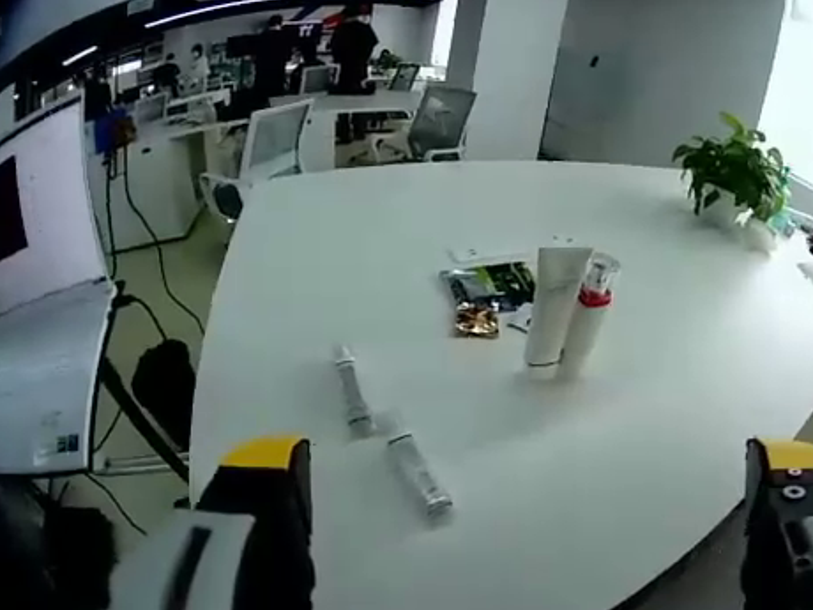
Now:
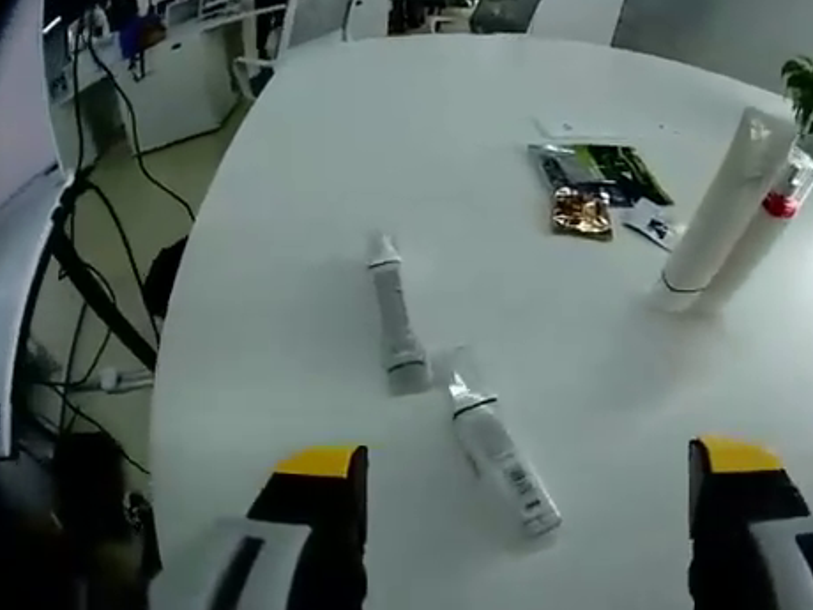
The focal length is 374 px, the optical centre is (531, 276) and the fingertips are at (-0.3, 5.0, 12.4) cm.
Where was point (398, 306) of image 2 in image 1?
[354, 387]
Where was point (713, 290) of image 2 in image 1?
[567, 362]
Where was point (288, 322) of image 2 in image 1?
[283, 400]
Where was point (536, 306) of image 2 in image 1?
[442, 384]
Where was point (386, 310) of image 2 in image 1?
[346, 389]
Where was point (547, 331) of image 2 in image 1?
[448, 398]
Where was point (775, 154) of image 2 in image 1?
[575, 267]
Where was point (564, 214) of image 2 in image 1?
[463, 322]
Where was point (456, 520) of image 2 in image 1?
[390, 508]
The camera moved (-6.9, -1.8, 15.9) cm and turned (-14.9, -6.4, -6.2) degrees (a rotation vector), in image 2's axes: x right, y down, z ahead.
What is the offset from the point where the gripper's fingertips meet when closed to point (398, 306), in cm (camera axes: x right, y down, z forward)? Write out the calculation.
Match in image 1: (354, 387)
Lens distortion: too large to triangulate
Estimated depth ≈ 23.4 cm
Right of the camera ≈ -8.7 cm
Down from the camera ≈ 2.0 cm
From the fingertips = (right, down, depth) − fingertips = (-8.7, 2.0, 23.4) − (-0.3, 5.0, 12.4) = (-8.4, -3.0, 11.0) cm
Would the fingertips close on that exact spot? no
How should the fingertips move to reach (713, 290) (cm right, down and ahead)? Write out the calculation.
Match in image 1: (567, 362)
Lens distortion: too large to triangulate
Estimated depth ≈ 29.5 cm
Right of the camera ≈ 15.6 cm
Down from the camera ≈ 1.2 cm
From the fingertips = (right, down, depth) − fingertips = (15.6, 1.2, 29.5) − (-0.3, 5.0, 12.4) = (15.9, -3.8, 17.1) cm
Would the fingertips close on that exact spot? no
